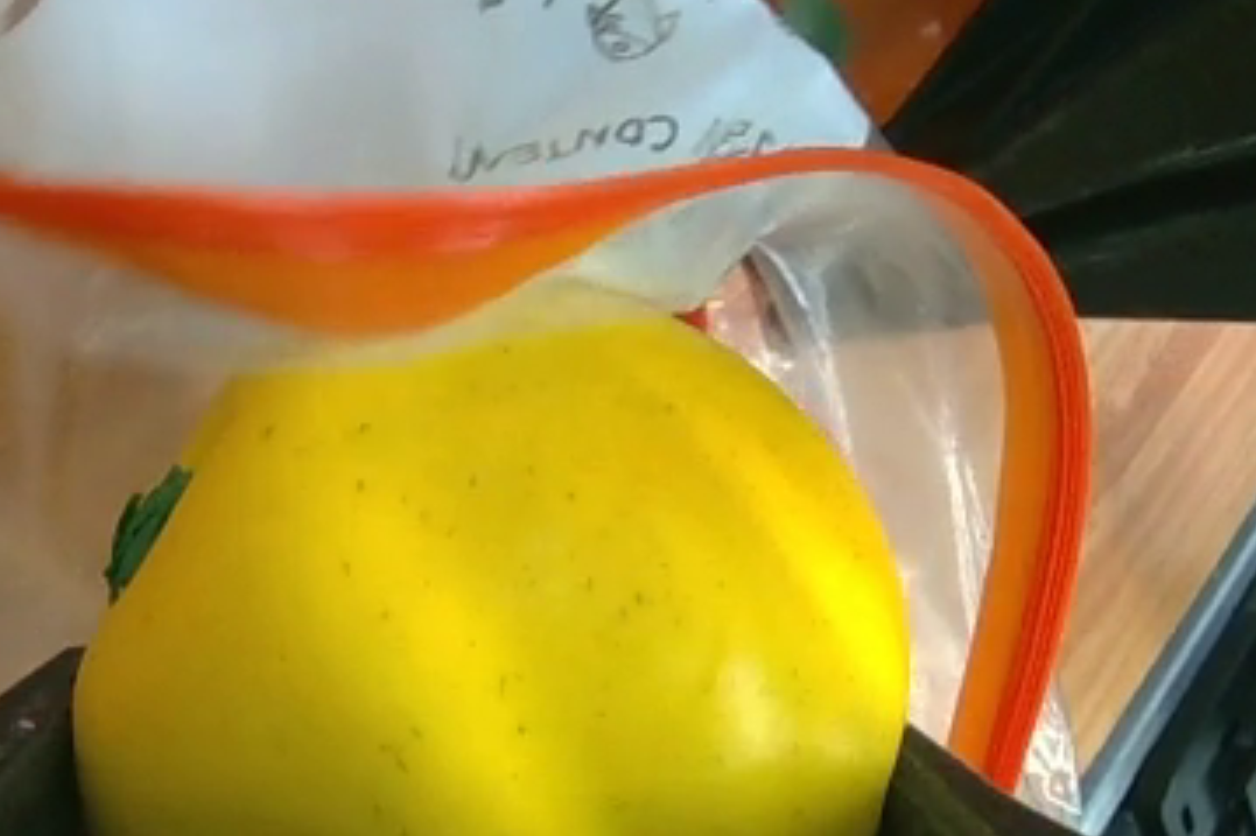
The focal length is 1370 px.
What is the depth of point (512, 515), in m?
0.104
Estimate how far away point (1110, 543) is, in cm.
37.3
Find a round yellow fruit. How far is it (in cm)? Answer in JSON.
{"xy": [498, 694], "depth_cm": 10.1}
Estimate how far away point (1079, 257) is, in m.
0.159
